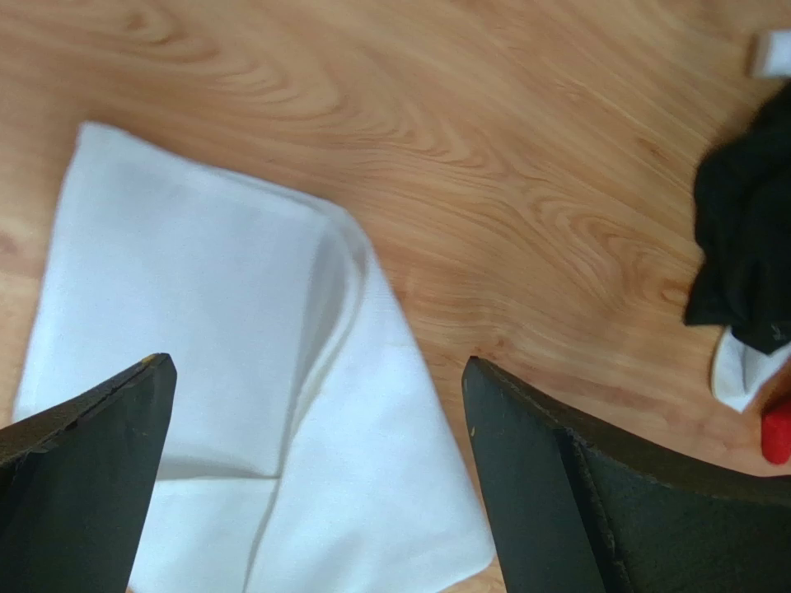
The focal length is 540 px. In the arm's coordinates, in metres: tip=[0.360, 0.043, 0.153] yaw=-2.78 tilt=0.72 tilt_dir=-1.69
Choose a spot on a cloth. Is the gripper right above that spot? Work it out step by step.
Cloth: at (769, 178)
Going straight down, the gripper lands at: (215, 274)
Error right in the picture: about 0.400 m
Error up in the picture: about 0.051 m
Picture right, in the arm's axes = (cos(yaw), sin(yaw)) = (cos(-2.78), sin(-2.78)) = (-0.935, -0.354)
Picture up, in the arm's axes = (-sin(yaw), cos(yaw)) = (0.354, -0.935)
Move = error right * picture right + error up * picture up = 0.400 * (-0.935, -0.354) + 0.051 * (0.354, -0.935) = (-0.356, -0.189) m
Goal = tip + move = (0.360, 0.043) + (-0.356, -0.189) = (0.004, -0.146) m
Distance to move = sqrt((-0.356)^2 + (-0.189)^2) = 0.403 m
Lined up (within 0.02 m)? 0.403 >= 0.02, so no
